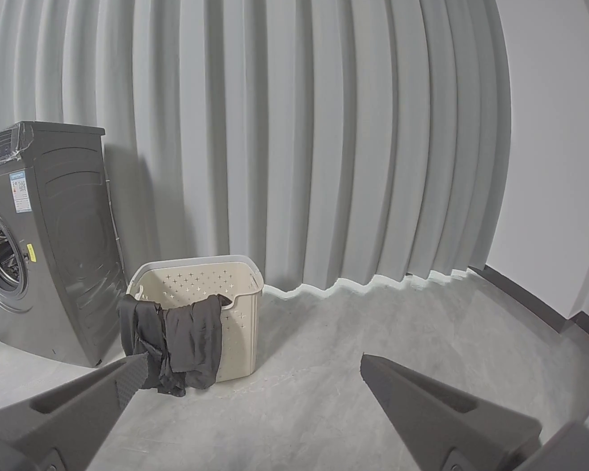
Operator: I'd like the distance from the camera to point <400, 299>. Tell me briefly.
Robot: 121.0 cm from the camera.
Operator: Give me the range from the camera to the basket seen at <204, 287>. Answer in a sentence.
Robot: I'd estimate 77.2 cm.
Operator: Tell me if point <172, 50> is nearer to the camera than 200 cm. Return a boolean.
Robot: True
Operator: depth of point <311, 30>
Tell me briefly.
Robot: About 83.7 cm from the camera.
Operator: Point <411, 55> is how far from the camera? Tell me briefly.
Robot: Estimated at 93.6 cm.
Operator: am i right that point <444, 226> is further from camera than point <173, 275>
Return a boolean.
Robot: True
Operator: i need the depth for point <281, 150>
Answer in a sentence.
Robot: I'd estimate 98.0 cm.
